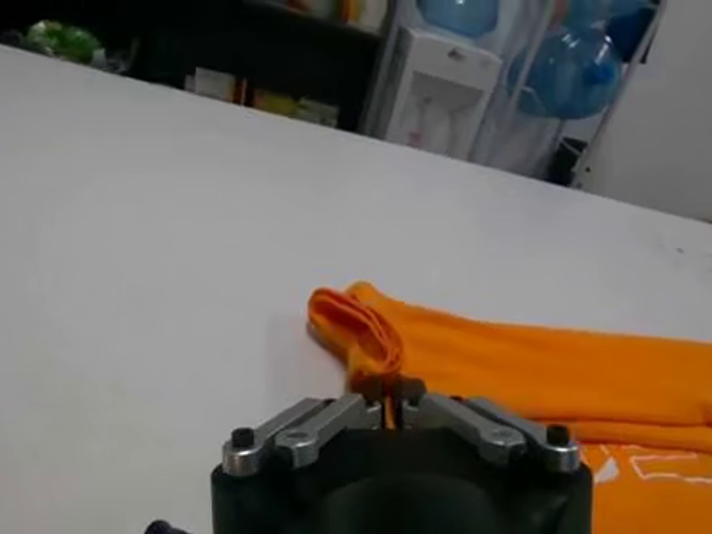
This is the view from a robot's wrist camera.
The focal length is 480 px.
Operator: What margin of depth does pixel x=551, y=190 have over pixel x=22, y=147? In millimetres, please.
Robot: about 265 millimeters
Operator: What is the depth value of pixel x=641, y=305? In millimetres, please.
Robot: about 409 millimeters
Operator: Please determine how far apart pixel x=563, y=198 and pixel x=205, y=467 are. In millimetres, please.
Robot: about 566 millimeters
Operator: If I drew a straight line from pixel x=219, y=248 to pixel x=641, y=305, how long would it be? In millimetres, please.
Robot: about 354 millimeters
Operator: Along the viewing direction, how far away is pixel x=276, y=256? In millimetres, please.
Robot: about 330 millimeters
